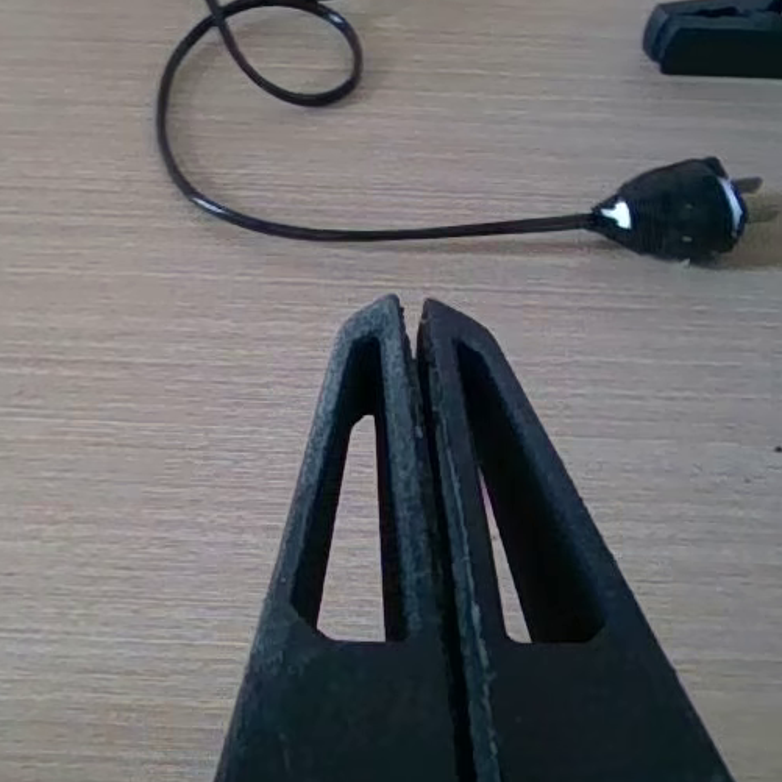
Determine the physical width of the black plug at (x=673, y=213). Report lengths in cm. About 4.5cm.
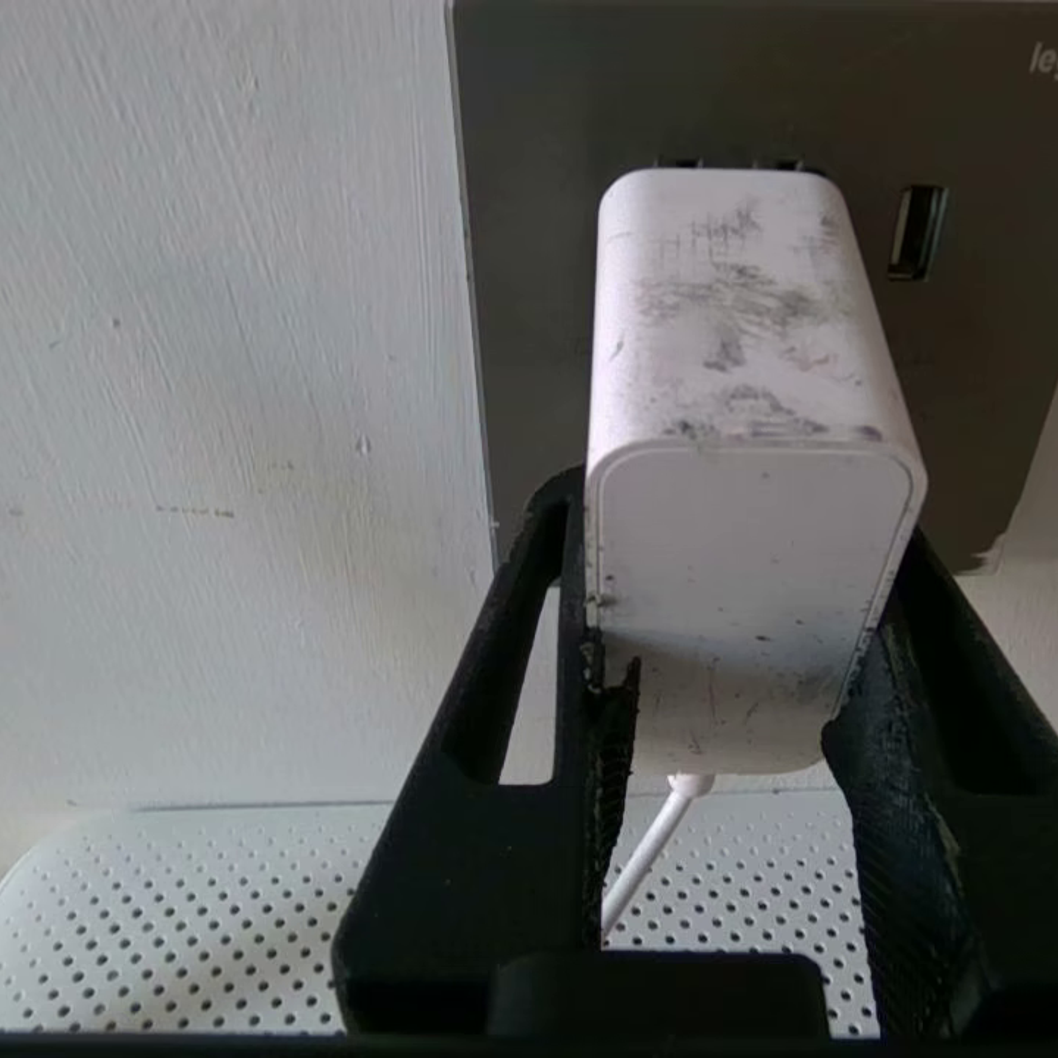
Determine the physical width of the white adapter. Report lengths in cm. About 3.0cm.
